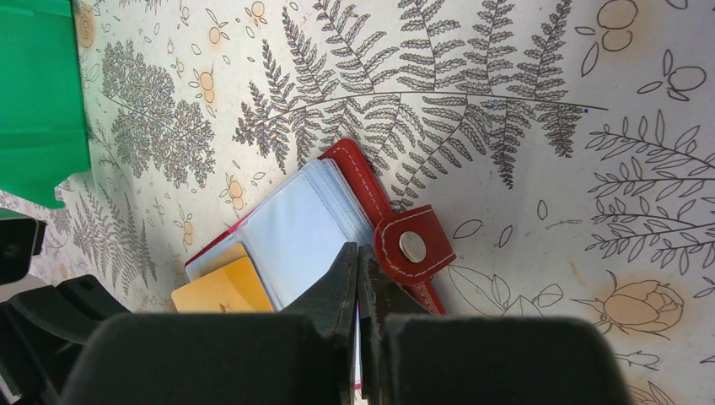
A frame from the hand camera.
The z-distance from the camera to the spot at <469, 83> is 0.122m.
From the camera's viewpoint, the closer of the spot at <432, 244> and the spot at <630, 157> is the spot at <630, 157>.
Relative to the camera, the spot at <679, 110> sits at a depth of 0.094m.
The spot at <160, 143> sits 0.234m from the camera.
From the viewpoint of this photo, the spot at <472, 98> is 0.122m away.
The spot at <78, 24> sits 0.260m from the camera.
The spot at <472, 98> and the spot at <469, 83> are 0.005m apart.
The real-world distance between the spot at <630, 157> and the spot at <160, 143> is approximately 0.245m.
